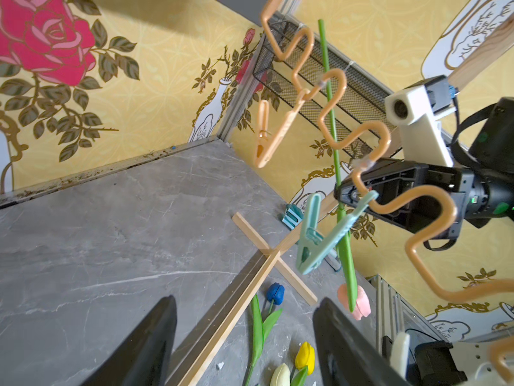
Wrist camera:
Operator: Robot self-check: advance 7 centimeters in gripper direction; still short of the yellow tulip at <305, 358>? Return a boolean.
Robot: True
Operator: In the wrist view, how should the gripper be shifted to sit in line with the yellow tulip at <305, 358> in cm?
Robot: 11.6 centimeters right; 34.7 centimeters down
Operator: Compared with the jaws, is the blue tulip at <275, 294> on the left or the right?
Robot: Right
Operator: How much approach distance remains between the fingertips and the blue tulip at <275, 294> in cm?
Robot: 24.4 centimeters
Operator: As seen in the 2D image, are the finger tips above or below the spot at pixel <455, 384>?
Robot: Above
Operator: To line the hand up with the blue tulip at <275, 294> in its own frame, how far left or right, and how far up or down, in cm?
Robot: 7.1 centimeters right; 30.1 centimeters down
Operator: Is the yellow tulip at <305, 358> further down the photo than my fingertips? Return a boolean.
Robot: True
